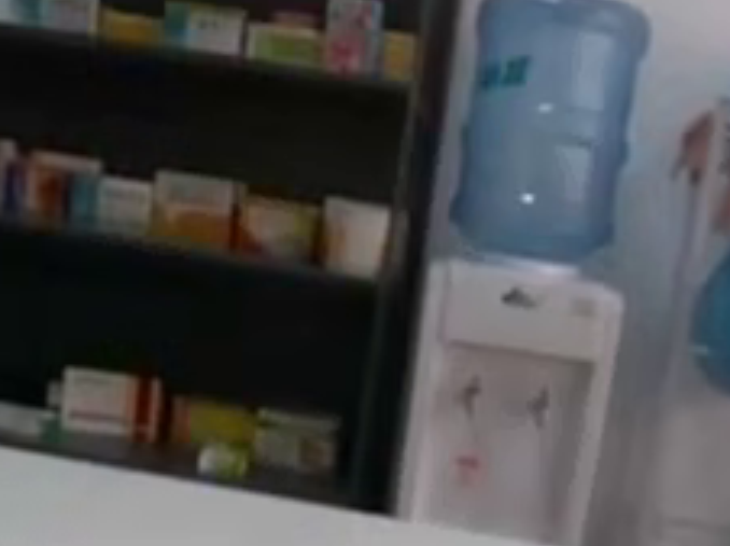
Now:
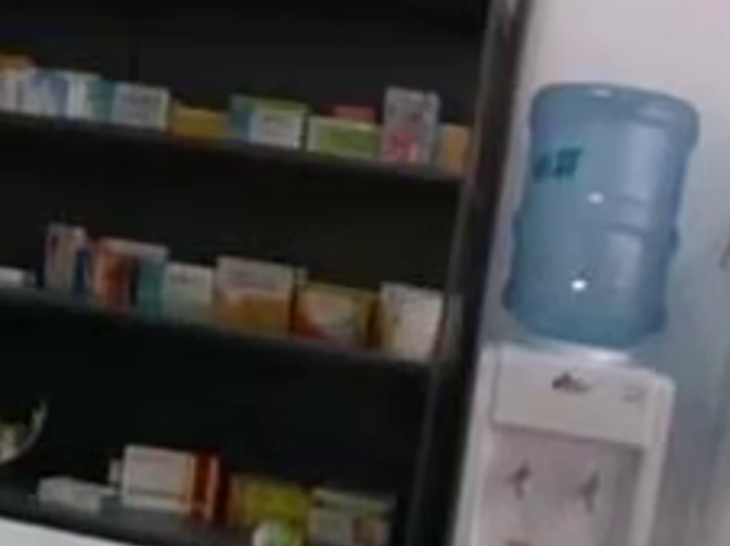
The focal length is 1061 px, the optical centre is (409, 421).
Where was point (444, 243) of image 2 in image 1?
[390, 156]
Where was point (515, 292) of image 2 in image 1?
[462, 206]
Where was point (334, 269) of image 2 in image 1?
[276, 183]
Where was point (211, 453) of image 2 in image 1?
[153, 375]
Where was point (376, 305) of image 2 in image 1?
[320, 220]
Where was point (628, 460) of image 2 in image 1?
[578, 375]
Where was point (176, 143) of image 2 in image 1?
[107, 50]
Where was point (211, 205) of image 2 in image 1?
[145, 116]
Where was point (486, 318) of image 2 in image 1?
[433, 233]
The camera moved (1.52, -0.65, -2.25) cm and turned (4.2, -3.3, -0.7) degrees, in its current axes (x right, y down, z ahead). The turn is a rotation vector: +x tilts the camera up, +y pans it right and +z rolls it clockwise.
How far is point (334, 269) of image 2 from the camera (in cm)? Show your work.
In image 1: (276, 183)
Lens distortion: small
Without the rotation = (276, 183) rotated by (-4.2, 3.3, 0.7) degrees = (341, 263)
Shift in x = 341 - 334 = 7 px, too small to triangulate
Depth: about 204.7 cm
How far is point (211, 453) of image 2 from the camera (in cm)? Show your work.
In image 1: (153, 375)
Lens distortion: small
Without the rotation = (153, 375) rotated by (-4.2, 3.3, 0.7) degrees = (217, 450)
Shift in x = 217 - 211 = 6 px, too small to triangulate
Depth: about 212.6 cm
